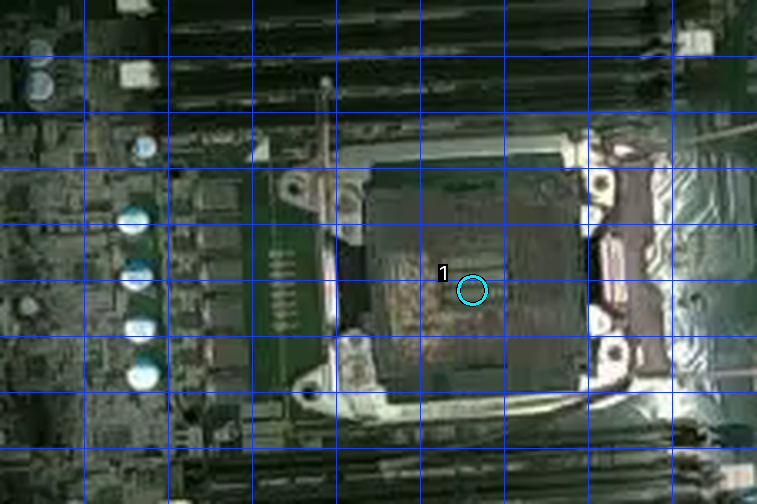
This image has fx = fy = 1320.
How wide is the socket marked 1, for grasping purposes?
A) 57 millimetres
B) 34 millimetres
A
